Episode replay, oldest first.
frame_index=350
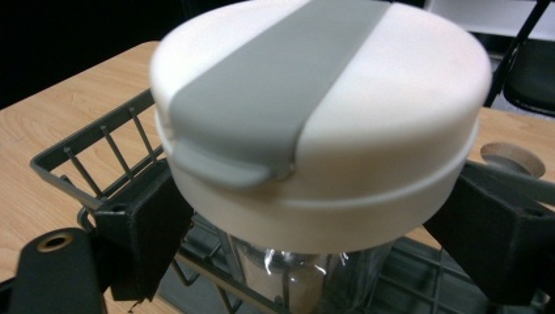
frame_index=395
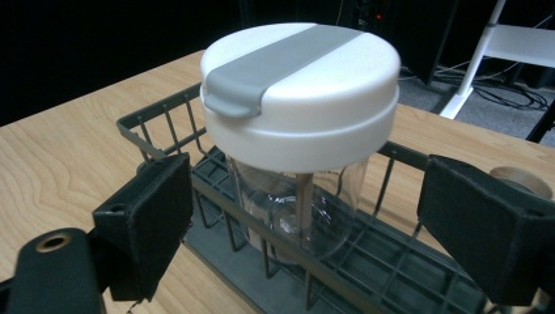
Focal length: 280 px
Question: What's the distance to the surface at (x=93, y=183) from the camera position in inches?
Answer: It's 11.4 inches away.

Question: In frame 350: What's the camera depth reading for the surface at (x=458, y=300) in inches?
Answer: Close to 5.5 inches.

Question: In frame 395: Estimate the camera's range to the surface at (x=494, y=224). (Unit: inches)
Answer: 2.6 inches.

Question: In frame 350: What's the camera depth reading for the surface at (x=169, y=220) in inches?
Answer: Somewhere near 3.0 inches.

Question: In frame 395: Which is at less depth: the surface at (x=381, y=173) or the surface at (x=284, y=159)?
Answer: The surface at (x=284, y=159) is closer.

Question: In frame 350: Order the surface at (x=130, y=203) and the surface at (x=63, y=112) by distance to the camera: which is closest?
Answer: The surface at (x=130, y=203), it seems.

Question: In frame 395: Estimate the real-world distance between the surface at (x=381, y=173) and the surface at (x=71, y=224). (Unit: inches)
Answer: Just about 11.6 inches.

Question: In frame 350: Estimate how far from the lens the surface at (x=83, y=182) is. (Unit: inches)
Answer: Somewhere near 10.2 inches.

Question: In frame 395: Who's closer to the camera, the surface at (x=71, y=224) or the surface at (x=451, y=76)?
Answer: The surface at (x=71, y=224).

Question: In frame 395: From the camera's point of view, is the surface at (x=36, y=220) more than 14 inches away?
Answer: No.

